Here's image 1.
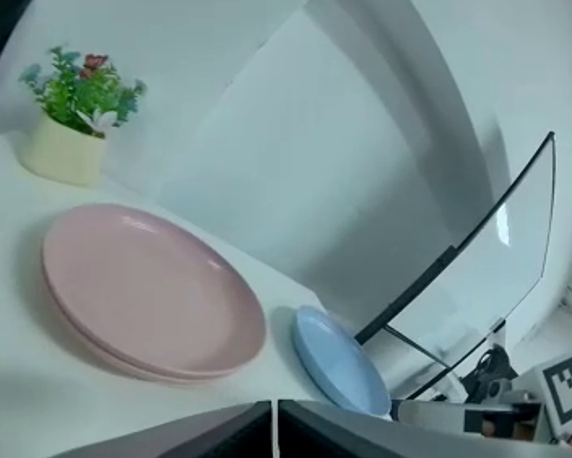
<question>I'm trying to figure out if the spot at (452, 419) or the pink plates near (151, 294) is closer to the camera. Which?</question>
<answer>The spot at (452, 419).</answer>
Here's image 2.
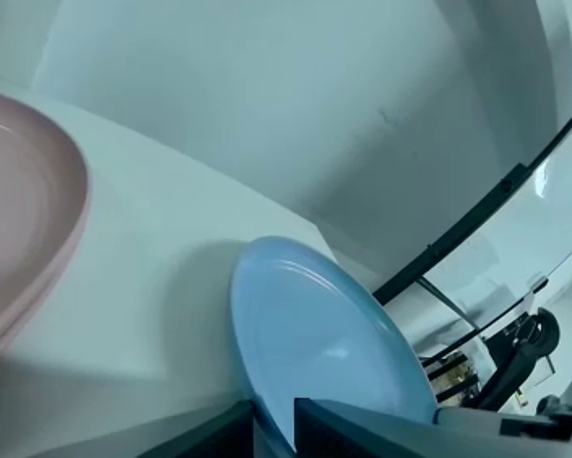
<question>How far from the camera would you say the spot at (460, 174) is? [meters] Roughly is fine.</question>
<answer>0.75 m.</answer>
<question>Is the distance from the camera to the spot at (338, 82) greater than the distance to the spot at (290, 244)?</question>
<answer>Yes.</answer>
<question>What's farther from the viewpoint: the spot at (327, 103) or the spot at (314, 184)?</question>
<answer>The spot at (314, 184).</answer>
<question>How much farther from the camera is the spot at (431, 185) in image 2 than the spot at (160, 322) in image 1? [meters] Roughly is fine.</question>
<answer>0.53 m.</answer>
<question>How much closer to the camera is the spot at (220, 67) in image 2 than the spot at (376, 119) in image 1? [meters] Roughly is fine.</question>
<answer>0.30 m.</answer>
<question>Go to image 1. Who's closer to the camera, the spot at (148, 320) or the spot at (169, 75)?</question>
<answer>The spot at (148, 320).</answer>
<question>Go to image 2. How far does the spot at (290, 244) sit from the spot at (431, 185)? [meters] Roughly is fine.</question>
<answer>0.73 m.</answer>
